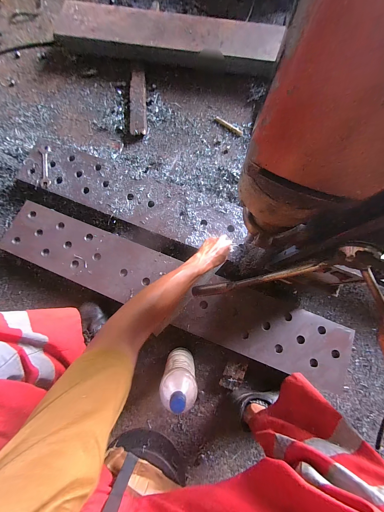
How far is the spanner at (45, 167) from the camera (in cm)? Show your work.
Endpoints: (45, 146), (45, 188)
True size: about 15.3 cm
Size in the image = 188 - 146 = 42 px
Focal length: about 200 px
Distance = focal length * true size / size in the image = 200 * 15.3 / 42 = 72.9 cm
